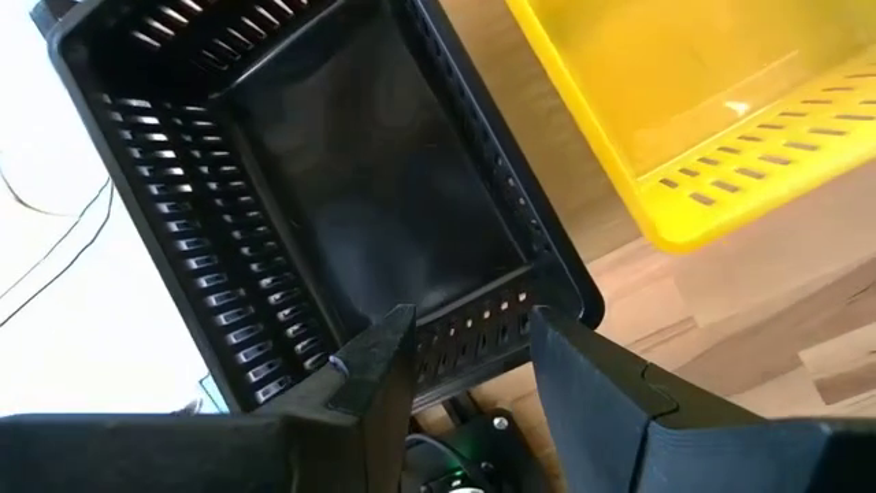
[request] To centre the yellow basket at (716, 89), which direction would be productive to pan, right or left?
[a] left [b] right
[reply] [b]
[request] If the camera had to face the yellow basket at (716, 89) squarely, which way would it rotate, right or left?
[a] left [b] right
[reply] [b]
